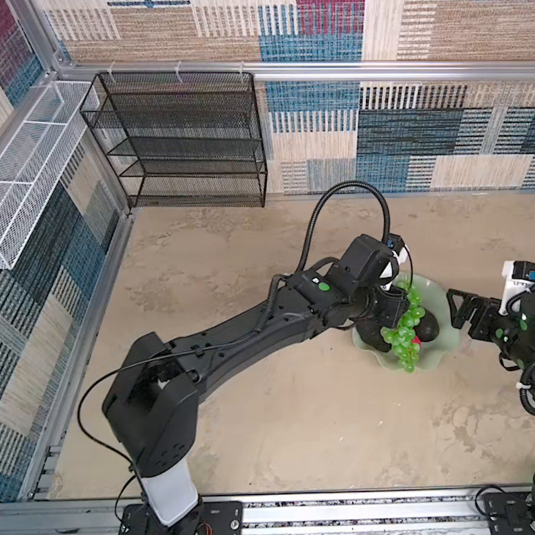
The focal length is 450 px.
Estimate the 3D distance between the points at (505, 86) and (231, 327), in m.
0.854
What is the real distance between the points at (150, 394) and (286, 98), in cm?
75.3
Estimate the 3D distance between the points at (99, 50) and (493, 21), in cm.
80.4
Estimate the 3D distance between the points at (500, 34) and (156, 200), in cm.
94.3
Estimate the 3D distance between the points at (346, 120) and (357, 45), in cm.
19.5
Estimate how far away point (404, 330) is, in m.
0.785
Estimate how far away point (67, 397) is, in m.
0.942
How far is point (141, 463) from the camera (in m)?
0.455
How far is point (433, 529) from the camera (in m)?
0.747
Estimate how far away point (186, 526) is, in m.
0.645
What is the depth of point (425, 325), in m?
0.916
